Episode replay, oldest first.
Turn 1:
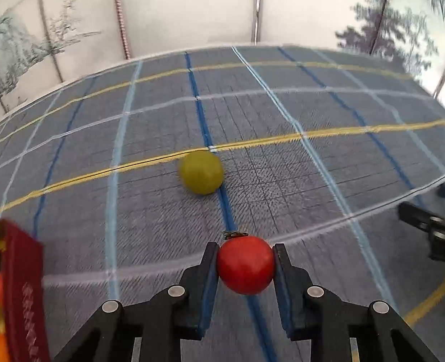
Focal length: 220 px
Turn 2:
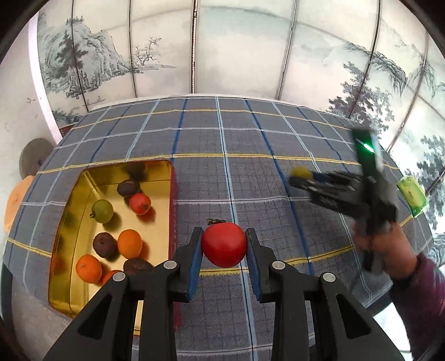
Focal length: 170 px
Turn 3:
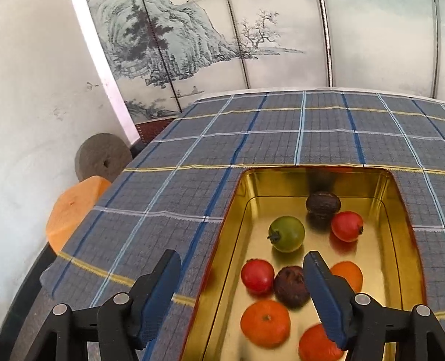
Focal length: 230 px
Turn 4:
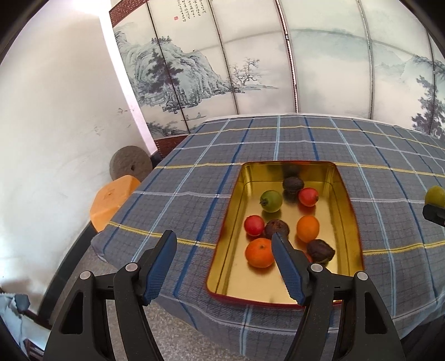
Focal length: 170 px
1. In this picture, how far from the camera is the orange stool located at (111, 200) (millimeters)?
The orange stool located at (111, 200) sits 716 mm from the camera.
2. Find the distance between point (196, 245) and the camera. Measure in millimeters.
Looking through the camera, point (196, 245) is about 255 mm away.
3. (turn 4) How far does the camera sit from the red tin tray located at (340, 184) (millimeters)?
Measured from the camera, the red tin tray located at (340, 184) is 226 mm away.
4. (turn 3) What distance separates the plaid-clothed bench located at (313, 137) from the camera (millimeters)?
Seen from the camera, the plaid-clothed bench located at (313, 137) lies at a depth of 365 mm.
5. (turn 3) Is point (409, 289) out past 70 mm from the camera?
yes
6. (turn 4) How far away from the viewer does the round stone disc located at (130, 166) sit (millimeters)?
The round stone disc located at (130, 166) is at a depth of 1435 mm.
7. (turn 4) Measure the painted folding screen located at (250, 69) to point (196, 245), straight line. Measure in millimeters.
From the painted folding screen located at (250, 69) to point (196, 245) it is 1073 mm.
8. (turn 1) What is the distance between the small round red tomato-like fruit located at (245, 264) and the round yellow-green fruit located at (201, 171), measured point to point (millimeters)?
A straight line from the small round red tomato-like fruit located at (245, 264) to the round yellow-green fruit located at (201, 171) would be 89 mm long.
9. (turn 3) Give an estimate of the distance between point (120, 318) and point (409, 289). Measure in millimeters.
Point (120, 318) and point (409, 289) are 207 mm apart.
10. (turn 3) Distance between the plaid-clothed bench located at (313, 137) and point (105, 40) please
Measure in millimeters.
The direct distance between the plaid-clothed bench located at (313, 137) and point (105, 40) works out to 1575 mm.
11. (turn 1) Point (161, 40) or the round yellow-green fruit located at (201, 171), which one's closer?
The nearer to the camera, of the round yellow-green fruit located at (201, 171) and point (161, 40), is the round yellow-green fruit located at (201, 171).
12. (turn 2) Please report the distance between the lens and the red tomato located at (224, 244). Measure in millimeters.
Judging by eye, the red tomato located at (224, 244) is 100 mm from the camera.
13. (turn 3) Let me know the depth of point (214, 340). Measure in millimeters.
In camera coordinates, point (214, 340) has a depth of 163 mm.
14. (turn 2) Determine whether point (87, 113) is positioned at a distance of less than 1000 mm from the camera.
yes
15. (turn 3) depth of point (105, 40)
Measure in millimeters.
Measured from the camera, point (105, 40) is 1196 mm away.
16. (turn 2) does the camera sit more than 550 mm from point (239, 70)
yes
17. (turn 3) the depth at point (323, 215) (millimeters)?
The picture puts point (323, 215) at a depth of 222 mm.
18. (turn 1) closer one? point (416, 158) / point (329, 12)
Between point (416, 158) and point (329, 12), the one that comes first in depth is point (416, 158).
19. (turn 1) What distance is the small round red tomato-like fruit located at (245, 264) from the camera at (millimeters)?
The camera sees the small round red tomato-like fruit located at (245, 264) at a depth of 96 mm.
